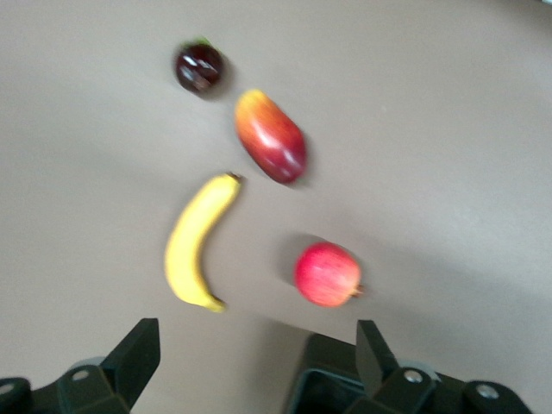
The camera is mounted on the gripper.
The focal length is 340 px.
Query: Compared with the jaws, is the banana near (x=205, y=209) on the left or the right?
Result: Left
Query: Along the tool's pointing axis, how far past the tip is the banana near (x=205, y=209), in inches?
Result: 10.4 in
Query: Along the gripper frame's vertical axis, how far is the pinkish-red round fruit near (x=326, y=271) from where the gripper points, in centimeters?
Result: 2.7 cm down
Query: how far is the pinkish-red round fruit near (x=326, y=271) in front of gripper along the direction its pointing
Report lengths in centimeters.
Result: 22.0 cm
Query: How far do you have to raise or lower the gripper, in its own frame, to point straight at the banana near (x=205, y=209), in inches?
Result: 1.6 in up
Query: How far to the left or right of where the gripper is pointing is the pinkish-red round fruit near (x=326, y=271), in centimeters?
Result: 6.5 cm to the right
